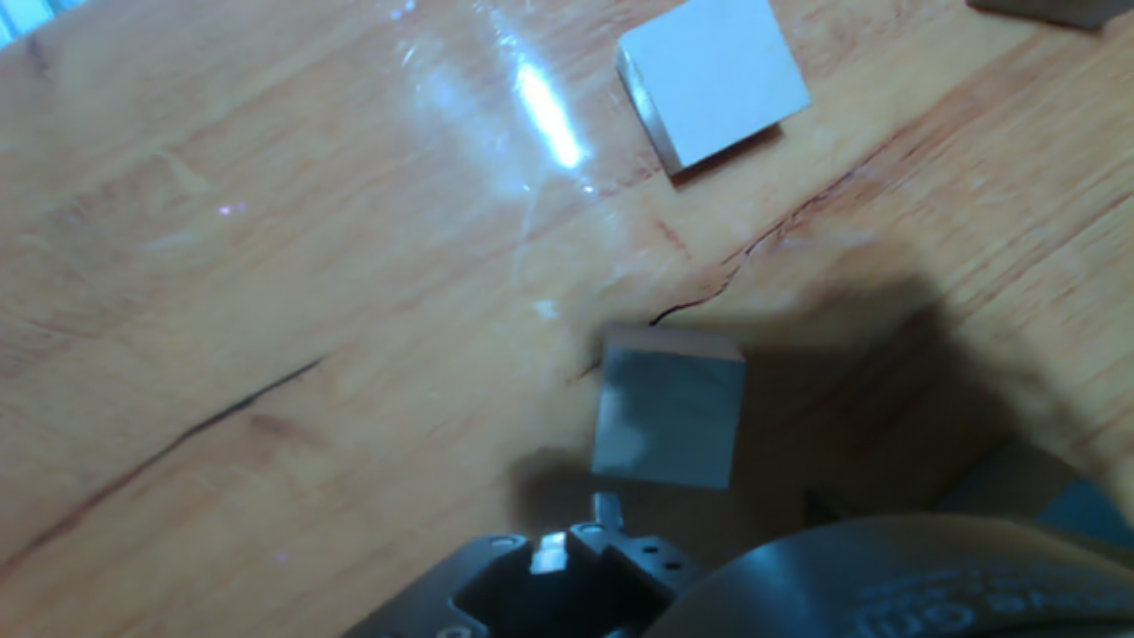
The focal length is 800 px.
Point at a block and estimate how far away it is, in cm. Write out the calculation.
Location: (670, 396)
Endpoints: (602, 399), (739, 413)
Size in the image = √((739 - 602)² + (413 - 399)²) = 138 px
True size ≈ 4.9 cm
Depth = focal length · true size / size in the image = 800 · 4.9 / 138 = 28.4 cm
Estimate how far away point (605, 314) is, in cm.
33.0
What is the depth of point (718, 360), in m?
0.281
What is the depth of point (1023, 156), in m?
0.322
